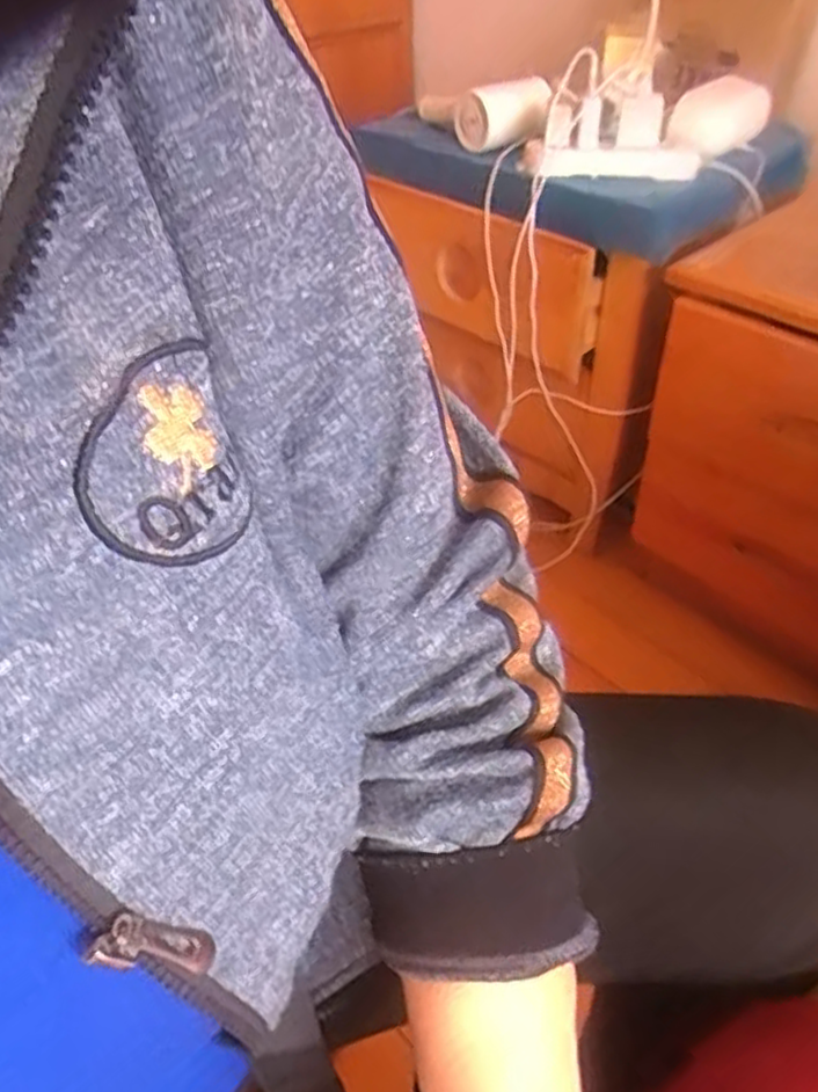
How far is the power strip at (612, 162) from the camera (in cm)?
92.5
